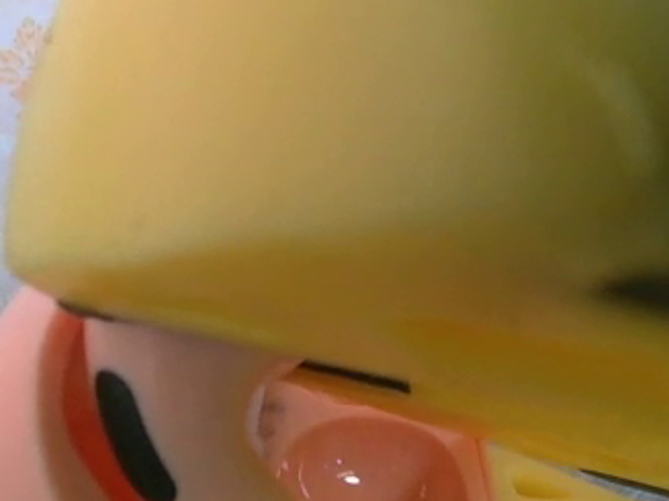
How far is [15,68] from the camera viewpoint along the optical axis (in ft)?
1.497

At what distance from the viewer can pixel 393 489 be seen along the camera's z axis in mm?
68

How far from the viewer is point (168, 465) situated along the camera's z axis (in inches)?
1.77

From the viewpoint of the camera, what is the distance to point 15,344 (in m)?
0.048

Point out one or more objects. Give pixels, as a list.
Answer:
- earbud (131, 467)

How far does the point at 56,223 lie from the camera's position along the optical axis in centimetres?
3.7

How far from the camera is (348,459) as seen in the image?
0.068 m

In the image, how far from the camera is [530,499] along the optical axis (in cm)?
7.3

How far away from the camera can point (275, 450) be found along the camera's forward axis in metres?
0.069

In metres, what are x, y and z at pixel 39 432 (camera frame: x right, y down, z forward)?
(-0.016, 0.010, 0.045)

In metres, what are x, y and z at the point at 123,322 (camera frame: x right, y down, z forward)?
(-0.011, 0.004, 0.042)
